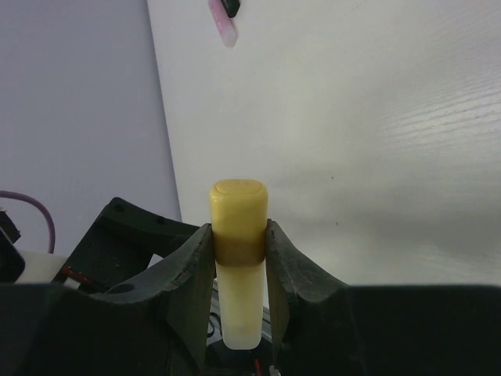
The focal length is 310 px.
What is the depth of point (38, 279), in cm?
19.8
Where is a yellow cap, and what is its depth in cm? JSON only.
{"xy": [239, 201], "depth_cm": 12.5}
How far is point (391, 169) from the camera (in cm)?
23.8
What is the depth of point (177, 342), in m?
0.069
